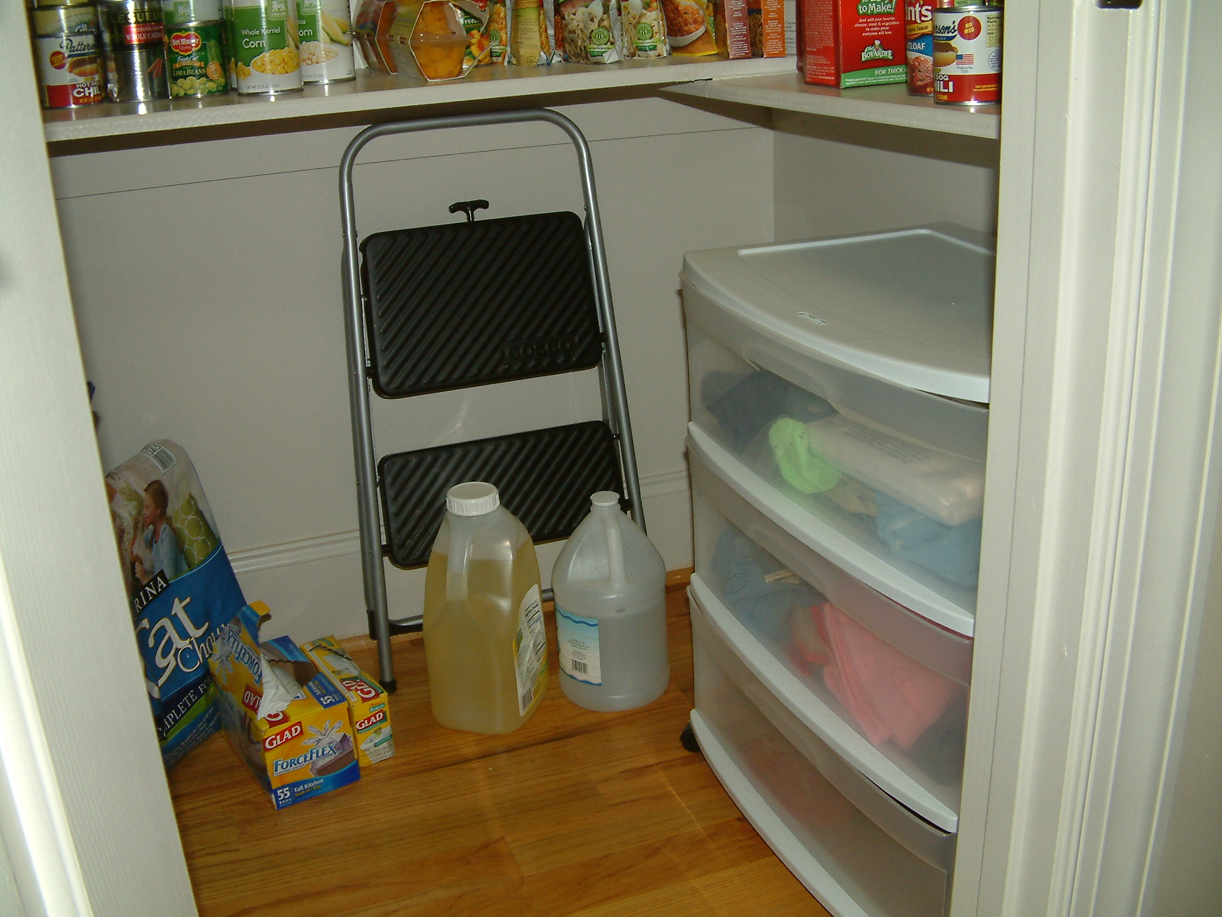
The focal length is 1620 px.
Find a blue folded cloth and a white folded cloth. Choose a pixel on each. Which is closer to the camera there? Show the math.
Blue folded cloth: at (756, 586), depth ≈ 178.8 cm
White folded cloth: at (902, 468), depth ≈ 150.6 cm
Depths: 150.6 < 178.8
Closer to the camera: white folded cloth
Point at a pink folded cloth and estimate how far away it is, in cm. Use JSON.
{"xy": [880, 682], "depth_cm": 159.8}
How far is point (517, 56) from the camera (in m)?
2.182
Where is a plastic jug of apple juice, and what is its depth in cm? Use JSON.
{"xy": [483, 615], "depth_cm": 204.5}
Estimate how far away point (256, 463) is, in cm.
226.0
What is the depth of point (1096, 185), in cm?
126.8
